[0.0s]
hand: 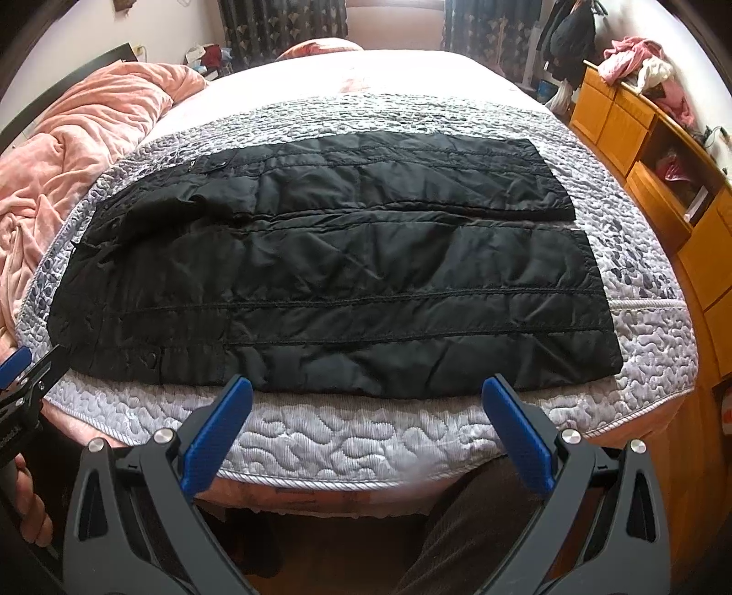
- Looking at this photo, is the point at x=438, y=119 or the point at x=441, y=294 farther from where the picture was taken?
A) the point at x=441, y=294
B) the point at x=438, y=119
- B
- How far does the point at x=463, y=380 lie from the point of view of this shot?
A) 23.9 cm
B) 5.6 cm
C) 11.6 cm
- A
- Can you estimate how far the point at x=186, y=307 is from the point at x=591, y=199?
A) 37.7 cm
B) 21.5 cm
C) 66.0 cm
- C
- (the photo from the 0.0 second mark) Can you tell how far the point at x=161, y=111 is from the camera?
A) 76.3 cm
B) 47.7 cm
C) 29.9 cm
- A
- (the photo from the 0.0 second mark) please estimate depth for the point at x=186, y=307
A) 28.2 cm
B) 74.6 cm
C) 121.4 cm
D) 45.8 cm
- A
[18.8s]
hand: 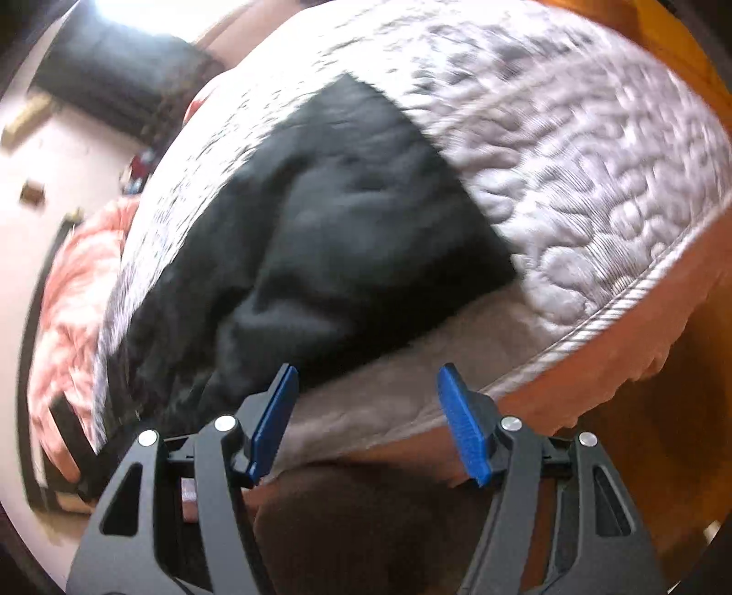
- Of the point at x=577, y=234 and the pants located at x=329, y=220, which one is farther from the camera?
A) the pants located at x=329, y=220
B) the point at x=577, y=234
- A
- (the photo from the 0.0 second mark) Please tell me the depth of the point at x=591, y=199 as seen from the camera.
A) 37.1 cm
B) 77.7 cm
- A
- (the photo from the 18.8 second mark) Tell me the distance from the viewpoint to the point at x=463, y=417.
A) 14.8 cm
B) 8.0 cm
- B
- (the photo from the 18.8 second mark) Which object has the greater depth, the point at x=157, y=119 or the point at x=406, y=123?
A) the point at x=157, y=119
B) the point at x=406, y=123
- A
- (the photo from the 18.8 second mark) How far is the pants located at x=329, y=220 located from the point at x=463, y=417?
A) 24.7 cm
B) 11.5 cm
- B
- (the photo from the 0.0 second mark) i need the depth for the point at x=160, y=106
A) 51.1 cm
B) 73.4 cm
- B
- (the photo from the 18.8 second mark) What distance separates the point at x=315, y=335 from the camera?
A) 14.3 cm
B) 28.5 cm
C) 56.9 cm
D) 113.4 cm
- A
